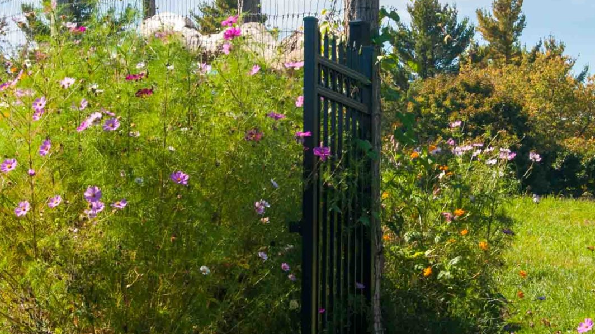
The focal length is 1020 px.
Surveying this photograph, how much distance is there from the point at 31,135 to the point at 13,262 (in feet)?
1.50

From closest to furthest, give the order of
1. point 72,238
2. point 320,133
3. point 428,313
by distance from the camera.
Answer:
point 72,238, point 320,133, point 428,313

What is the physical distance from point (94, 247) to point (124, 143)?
14.9 inches

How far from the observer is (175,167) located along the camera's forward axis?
3.61 m

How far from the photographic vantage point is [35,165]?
357 centimetres

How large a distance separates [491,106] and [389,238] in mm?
15563

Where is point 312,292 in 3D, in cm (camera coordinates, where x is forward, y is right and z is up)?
(432, 7, -52)

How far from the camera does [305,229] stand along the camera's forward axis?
428 cm

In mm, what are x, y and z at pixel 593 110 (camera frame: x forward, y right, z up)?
(27707, 8194, 1540)

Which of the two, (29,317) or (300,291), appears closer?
(29,317)

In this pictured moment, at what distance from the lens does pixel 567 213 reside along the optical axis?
994 centimetres

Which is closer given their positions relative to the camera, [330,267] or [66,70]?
[66,70]

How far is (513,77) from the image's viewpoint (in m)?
27.3

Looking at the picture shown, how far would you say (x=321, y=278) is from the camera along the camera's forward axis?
14.7 ft

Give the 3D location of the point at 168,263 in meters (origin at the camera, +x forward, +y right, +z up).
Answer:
(3.55, -0.43, -0.32)

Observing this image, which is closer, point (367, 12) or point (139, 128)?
point (139, 128)

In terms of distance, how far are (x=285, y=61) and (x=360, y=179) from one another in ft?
2.09

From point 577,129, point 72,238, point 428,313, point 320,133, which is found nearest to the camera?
point 72,238

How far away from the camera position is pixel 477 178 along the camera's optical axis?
18.9 ft

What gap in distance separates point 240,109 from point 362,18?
1083 mm

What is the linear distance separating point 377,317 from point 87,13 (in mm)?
2527

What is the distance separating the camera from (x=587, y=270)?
275 inches

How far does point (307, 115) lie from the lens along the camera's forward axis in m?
4.23
